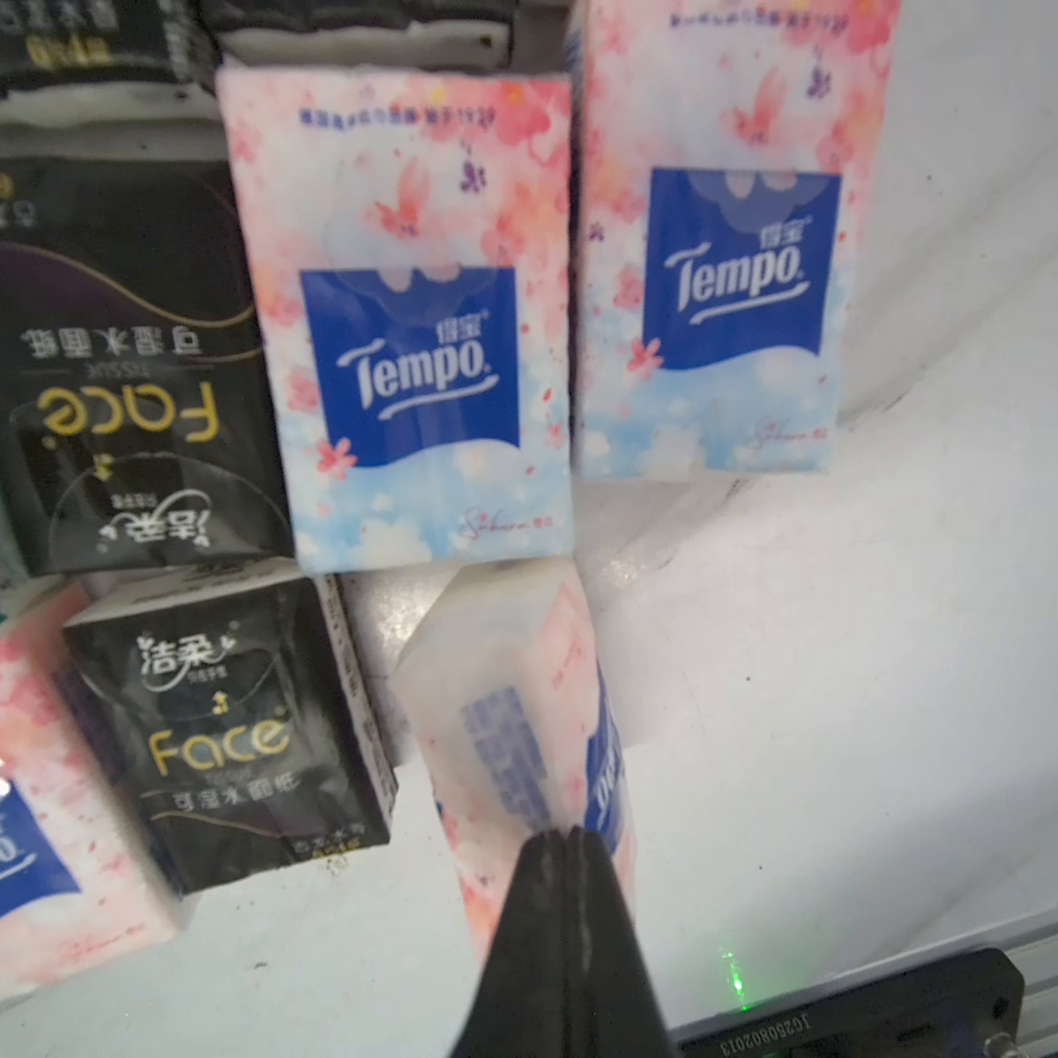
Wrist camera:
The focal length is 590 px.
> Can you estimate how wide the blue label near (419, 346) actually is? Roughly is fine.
3 cm.
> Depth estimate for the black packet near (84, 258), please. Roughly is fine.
9 cm.
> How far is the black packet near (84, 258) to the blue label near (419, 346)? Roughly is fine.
5 cm.
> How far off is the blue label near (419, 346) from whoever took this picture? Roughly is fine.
10 cm.
